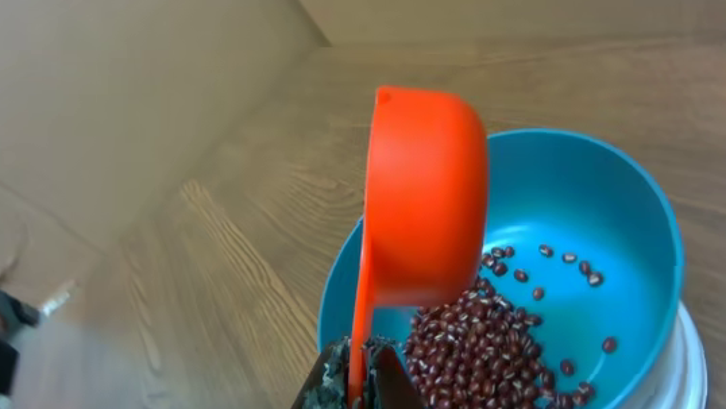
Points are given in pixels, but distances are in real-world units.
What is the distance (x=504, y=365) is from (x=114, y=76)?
836 mm

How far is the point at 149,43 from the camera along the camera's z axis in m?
0.80

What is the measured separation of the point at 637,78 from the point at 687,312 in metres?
0.21

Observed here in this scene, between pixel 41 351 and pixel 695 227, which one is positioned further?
pixel 41 351

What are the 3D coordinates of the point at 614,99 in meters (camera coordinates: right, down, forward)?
(0.208, -0.087, 0.357)

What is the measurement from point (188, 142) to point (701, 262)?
0.87 metres

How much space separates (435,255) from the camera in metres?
0.10

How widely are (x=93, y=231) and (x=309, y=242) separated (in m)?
0.60

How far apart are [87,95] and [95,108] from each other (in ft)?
0.08

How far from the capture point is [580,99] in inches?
14.96

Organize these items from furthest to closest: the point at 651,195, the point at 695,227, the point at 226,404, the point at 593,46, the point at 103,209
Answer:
the point at 103,209, the point at 593,46, the point at 226,404, the point at 695,227, the point at 651,195

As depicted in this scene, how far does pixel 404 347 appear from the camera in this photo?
25.5 cm

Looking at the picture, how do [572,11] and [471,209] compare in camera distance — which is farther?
[572,11]

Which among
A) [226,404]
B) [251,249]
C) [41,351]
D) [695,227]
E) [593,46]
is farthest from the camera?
[41,351]

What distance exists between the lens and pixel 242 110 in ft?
3.05

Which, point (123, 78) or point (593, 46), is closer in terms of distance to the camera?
point (593, 46)

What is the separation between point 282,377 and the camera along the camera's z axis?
37.0 centimetres

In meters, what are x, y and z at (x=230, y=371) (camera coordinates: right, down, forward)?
(-0.125, 0.158, 0.414)

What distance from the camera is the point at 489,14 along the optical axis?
50.4 centimetres

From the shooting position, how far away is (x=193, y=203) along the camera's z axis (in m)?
0.77

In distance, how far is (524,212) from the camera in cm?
26.1

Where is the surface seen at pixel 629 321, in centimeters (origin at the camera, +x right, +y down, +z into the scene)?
(12.5, 5.5, 20.1)

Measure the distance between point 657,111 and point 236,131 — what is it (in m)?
0.75
